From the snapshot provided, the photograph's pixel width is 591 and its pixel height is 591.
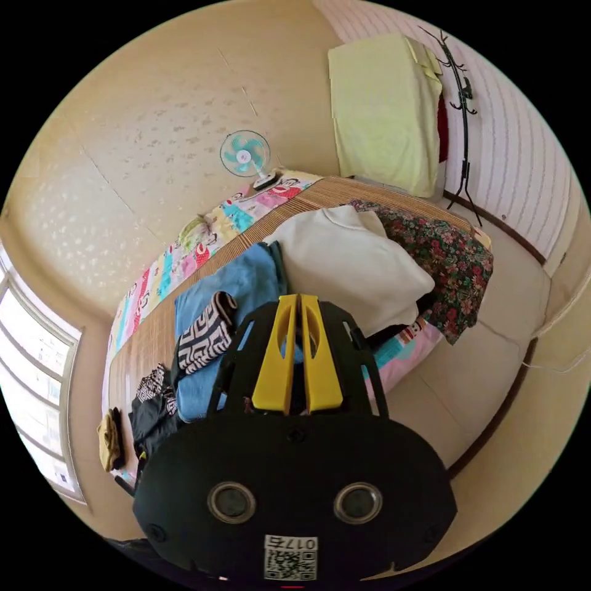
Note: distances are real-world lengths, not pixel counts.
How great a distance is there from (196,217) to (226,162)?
560 mm

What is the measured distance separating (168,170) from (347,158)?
1.836 meters

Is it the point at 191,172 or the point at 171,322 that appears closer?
the point at 171,322

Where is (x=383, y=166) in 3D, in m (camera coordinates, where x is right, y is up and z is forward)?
(0.834, 1.296, 1.225)

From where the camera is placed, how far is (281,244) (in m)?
0.387

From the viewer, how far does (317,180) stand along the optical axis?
949 mm

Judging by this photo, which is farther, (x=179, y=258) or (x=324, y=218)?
(x=179, y=258)

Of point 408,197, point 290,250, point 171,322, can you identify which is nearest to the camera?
point 290,250

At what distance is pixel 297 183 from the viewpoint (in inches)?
40.45

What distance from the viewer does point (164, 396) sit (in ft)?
1.676

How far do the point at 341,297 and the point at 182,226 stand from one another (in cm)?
173.0

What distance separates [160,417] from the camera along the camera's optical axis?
18.32 inches

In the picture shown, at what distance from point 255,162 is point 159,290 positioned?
3.905 feet

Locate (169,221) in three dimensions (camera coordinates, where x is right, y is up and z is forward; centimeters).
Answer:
(-118.1, 74.4, 124.6)

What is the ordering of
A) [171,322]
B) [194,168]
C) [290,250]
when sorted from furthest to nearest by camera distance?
1. [194,168]
2. [171,322]
3. [290,250]

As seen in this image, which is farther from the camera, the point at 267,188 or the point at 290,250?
the point at 267,188

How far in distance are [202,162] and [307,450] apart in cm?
180.7

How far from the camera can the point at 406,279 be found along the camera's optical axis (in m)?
0.235

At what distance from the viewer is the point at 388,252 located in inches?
10.32

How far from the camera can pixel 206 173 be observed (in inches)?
45.24

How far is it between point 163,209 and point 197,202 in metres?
0.327

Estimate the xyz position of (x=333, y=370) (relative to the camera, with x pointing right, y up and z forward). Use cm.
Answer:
(1.6, -2.9, 7.0)

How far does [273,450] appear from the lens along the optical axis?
0.130 feet
